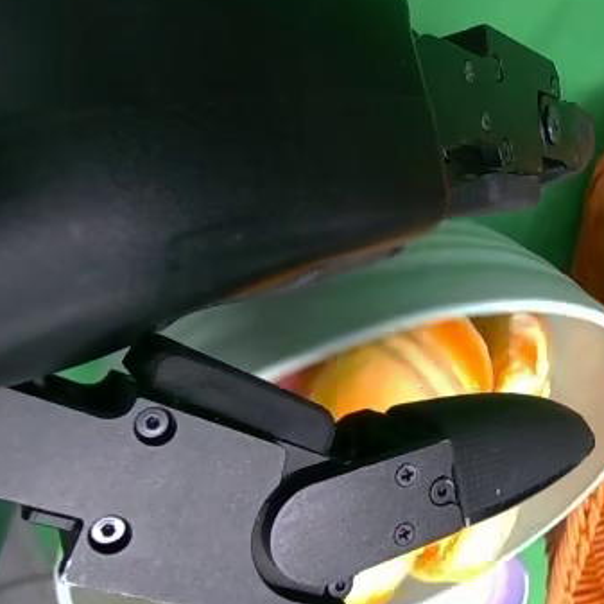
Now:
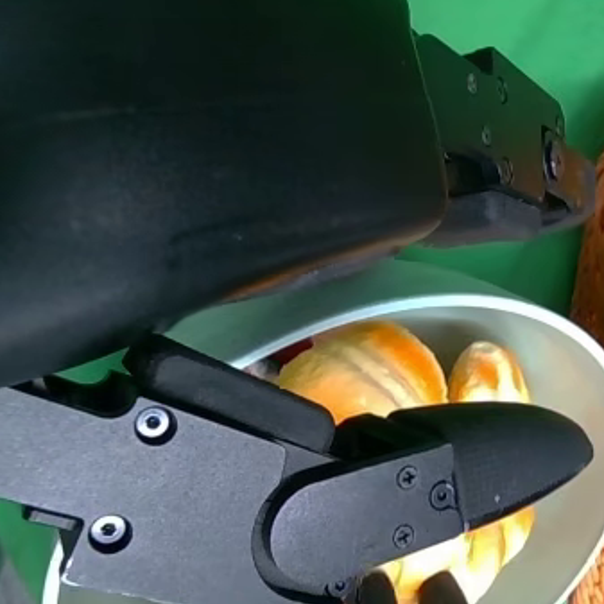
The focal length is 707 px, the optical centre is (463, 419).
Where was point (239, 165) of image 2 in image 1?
on the gripper
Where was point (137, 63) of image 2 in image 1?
on the gripper
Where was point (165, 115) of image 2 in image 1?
on the gripper
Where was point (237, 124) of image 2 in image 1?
on the gripper
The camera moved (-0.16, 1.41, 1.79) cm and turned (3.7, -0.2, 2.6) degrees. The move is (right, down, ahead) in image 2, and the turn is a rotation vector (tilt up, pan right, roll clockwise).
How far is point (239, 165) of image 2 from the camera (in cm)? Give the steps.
Same point in image 1: it moves with the camera, so can't triangulate
Depth by eye ≈ 8.3 cm
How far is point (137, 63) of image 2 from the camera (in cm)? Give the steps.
Same point in image 1: it moves with the camera, so can't triangulate
Depth by eye ≈ 7.5 cm
